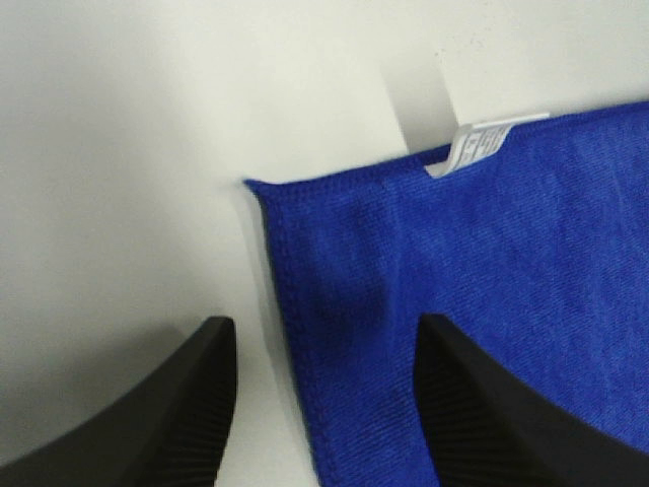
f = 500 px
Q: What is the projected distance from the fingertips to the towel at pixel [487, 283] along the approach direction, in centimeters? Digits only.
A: 4.6
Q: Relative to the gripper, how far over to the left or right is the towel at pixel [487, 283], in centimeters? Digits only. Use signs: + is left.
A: -5.5
